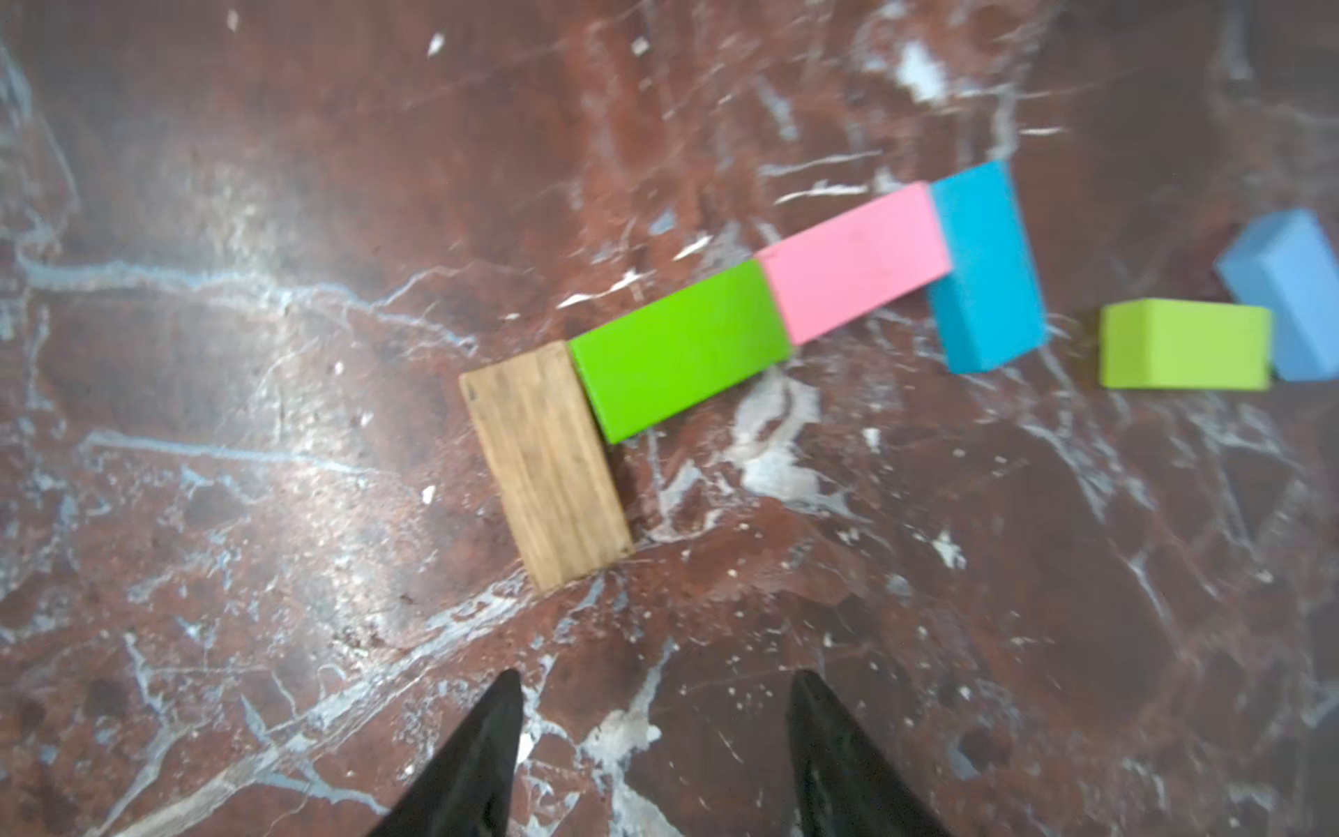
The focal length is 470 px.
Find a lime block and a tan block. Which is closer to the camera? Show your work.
Lime block: at (1185, 344), depth ≈ 17.3 cm
Tan block: at (547, 463), depth ≈ 12.8 cm
Depths: 12.8 < 17.3
Closer to the camera: tan block
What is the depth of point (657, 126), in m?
0.145
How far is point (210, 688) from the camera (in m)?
0.126
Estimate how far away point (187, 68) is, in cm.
12.0
